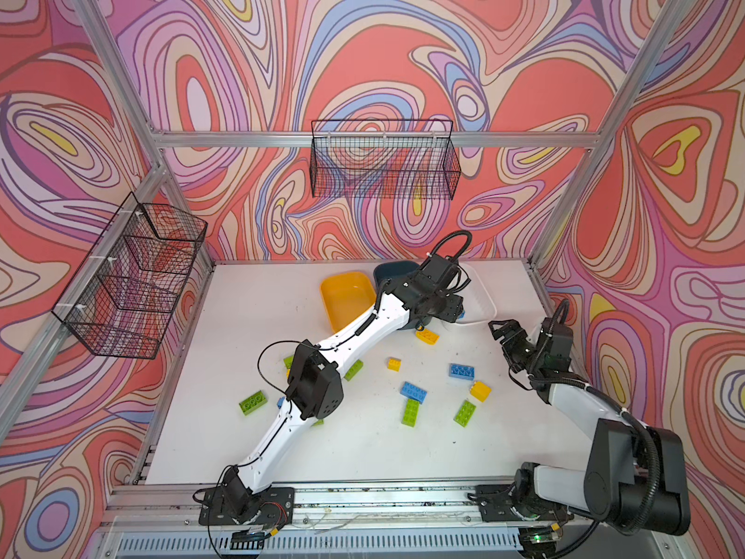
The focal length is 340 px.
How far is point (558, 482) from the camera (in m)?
0.580
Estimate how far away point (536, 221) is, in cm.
117.9
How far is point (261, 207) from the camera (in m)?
1.120
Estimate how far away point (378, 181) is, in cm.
105.9
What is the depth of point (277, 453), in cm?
61.9
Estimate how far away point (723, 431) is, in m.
0.626
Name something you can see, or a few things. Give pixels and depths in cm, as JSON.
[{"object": "yellow lego", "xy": [479, 390], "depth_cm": 90.9}]
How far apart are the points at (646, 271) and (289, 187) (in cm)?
96.9
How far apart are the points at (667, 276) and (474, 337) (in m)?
0.459
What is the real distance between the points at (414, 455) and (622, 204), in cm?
82.1
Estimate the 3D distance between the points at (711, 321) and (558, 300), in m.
0.512
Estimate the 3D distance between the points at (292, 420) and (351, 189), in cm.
73.5
